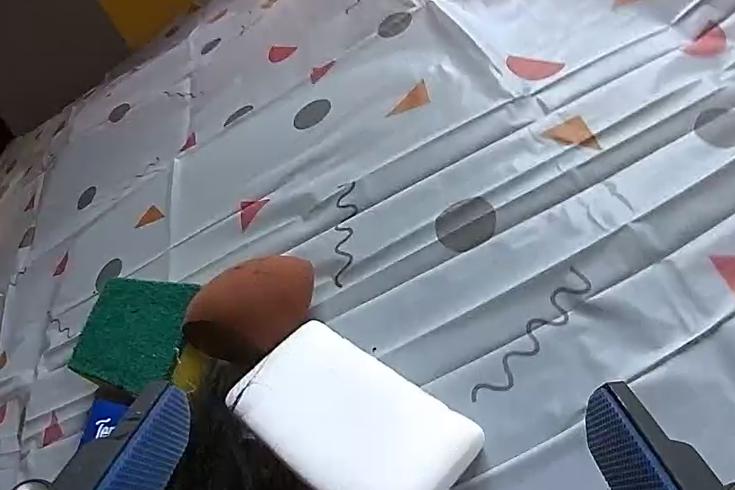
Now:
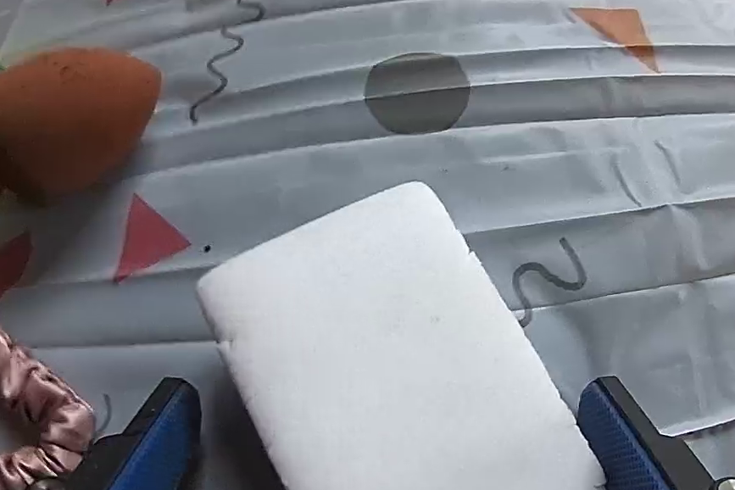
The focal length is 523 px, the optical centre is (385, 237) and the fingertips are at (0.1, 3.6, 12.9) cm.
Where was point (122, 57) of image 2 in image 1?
[284, 257]
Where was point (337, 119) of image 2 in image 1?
[426, 256]
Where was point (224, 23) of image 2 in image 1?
[334, 222]
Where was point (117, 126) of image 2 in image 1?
[298, 298]
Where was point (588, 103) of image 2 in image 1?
[565, 188]
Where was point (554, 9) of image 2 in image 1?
[529, 140]
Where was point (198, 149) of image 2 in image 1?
[349, 300]
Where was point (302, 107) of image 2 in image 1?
[403, 256]
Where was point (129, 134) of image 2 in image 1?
[305, 302]
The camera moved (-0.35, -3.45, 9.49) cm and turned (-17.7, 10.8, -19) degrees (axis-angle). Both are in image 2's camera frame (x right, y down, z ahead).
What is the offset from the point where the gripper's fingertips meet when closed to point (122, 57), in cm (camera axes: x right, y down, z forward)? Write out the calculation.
Match in image 1: (284, 257)
Lens distortion: too large to triangulate
Depth ~ 13.8 cm
Right of the camera ~ -8.0 cm
Down from the camera ~ -5.5 cm
Offset = (right, down, depth) - fingertips = (-8.0, -5.5, 13.8) - (0.1, 3.6, 12.9) = (-8.1, -9.1, 0.9) cm
Between the fingers? no
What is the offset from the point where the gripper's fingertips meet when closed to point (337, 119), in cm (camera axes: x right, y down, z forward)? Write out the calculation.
Match in image 1: (426, 256)
Lens distortion: too large to triangulate
Depth ~ 14.9 cm
Right of the camera = (x - centre x) * depth / focal length = (337 - 385) * 14.9 / 523 = -1.4 cm
Down from the camera = (y - centre y) * depth / focal length = (119 - 237) * 14.9 / 523 = -3.4 cm
Offset = (right, down, depth) - fingertips = (-1.4, -3.4, 14.9) - (0.1, 3.6, 12.9) = (-1.5, -7.0, 2.0) cm
Between the fingers? no
